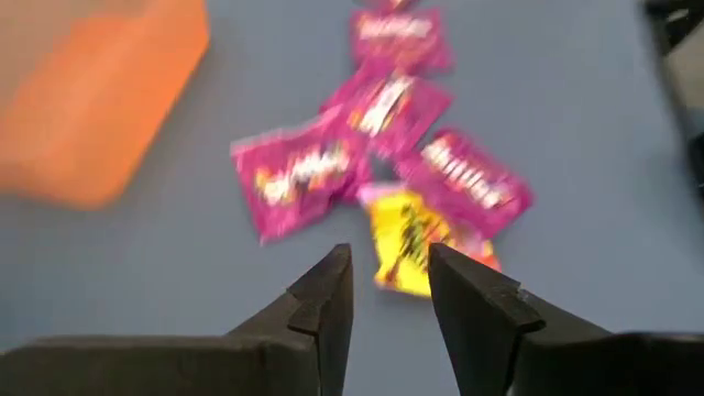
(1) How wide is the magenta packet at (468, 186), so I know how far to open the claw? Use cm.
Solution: 7.3 centimetres
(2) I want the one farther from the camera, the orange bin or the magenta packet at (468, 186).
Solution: The magenta packet
